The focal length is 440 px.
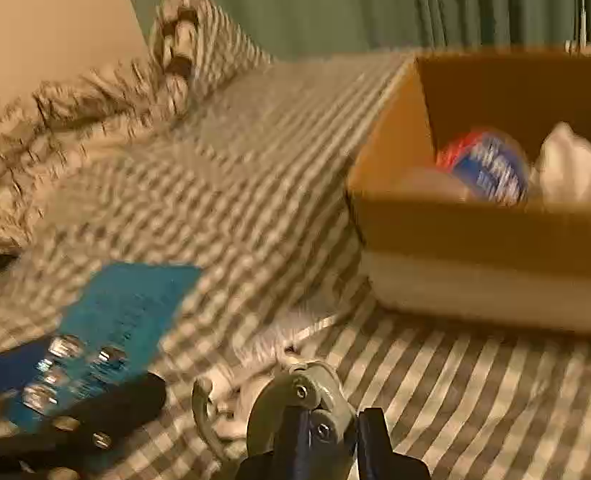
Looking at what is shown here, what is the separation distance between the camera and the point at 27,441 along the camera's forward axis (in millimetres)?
100

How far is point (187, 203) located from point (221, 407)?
0.24 m

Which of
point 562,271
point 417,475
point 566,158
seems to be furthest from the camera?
point 566,158

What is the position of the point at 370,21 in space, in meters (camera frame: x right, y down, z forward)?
(0.279, -0.881, 1.613)

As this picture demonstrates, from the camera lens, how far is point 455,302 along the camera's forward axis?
0.792 feet

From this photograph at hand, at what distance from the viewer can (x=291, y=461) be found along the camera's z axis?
8.5cm

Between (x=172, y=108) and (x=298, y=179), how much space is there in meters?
0.24

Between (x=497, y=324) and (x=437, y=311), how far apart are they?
0.129ft

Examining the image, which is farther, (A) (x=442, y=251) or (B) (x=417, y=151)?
(B) (x=417, y=151)

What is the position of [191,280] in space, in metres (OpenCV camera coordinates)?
(-0.044, 0.016, 0.182)

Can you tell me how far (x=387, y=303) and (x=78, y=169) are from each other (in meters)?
0.42

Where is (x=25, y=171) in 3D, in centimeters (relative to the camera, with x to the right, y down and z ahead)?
(-40.4, -11.6, 57.5)

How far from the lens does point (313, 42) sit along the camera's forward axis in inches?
52.91

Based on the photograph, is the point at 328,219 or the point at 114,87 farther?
the point at 114,87

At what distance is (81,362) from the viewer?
0.17 meters

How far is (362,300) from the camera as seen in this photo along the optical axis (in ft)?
1.01

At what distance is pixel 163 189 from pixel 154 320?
304 mm

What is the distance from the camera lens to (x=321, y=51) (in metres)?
1.39

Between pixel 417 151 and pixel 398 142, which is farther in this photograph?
pixel 417 151

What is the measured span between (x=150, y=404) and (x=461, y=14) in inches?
90.66

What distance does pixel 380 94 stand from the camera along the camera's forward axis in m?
0.53

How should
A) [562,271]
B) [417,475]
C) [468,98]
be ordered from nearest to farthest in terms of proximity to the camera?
[417,475], [562,271], [468,98]

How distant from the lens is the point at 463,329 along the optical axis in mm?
264
